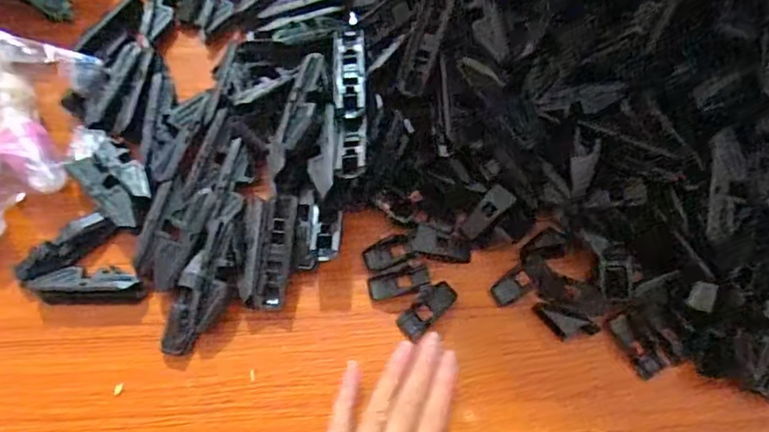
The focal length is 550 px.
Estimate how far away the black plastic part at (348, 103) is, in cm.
35.6
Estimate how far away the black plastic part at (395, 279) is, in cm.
35.9
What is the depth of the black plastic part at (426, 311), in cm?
35.6
